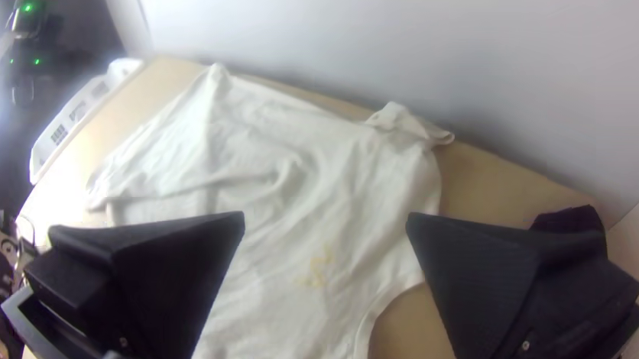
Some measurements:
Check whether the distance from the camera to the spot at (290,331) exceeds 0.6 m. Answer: No
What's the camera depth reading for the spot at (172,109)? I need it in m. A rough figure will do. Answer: 0.50
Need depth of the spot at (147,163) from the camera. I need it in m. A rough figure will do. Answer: 0.42
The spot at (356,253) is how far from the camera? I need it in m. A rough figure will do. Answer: 0.31
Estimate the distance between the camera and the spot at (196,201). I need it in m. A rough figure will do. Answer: 0.37
